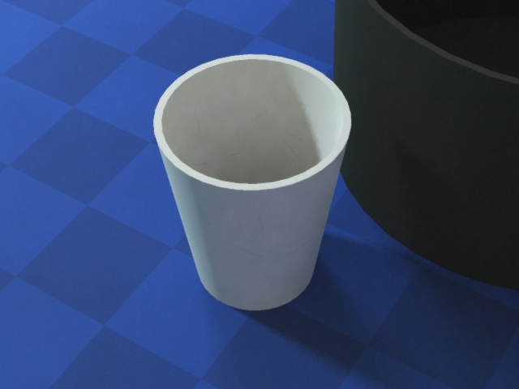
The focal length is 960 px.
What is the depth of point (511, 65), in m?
0.51
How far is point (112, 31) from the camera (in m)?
0.54
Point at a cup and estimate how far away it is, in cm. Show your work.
Position in the image: (253, 144)
Endpoints: (231, 56), (304, 288)
Apparent span = sqrt((304 - 231)^2 + (288 - 56)^2) = 243 px
Actual span ≈ 10.4 cm
Distance = focal length * actual span / apparent span = 960 * 10.4 / 243 = 41.1 cm
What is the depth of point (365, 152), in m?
0.42
